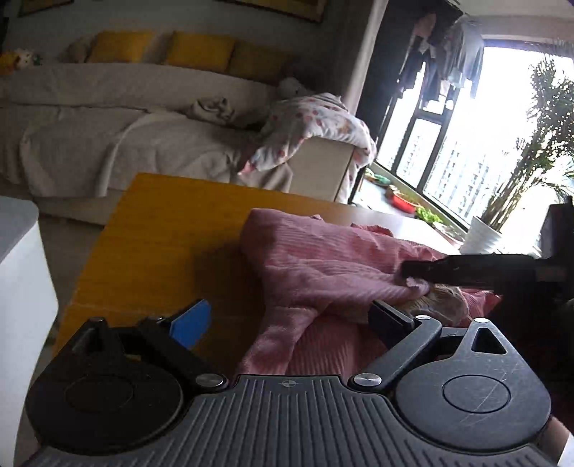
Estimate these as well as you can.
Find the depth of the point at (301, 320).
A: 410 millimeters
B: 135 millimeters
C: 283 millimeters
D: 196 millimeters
B
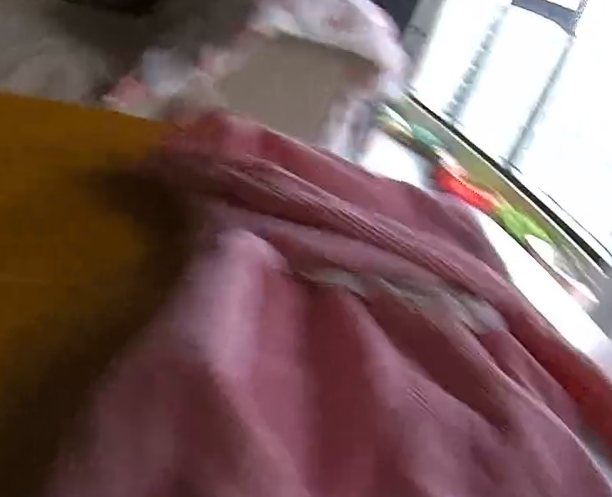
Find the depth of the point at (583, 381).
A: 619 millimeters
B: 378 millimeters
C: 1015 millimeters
B
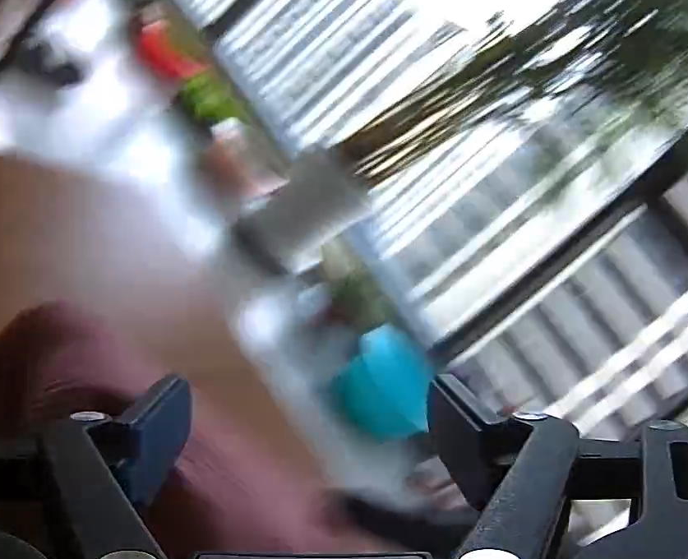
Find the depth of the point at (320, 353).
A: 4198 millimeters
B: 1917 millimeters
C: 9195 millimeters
B
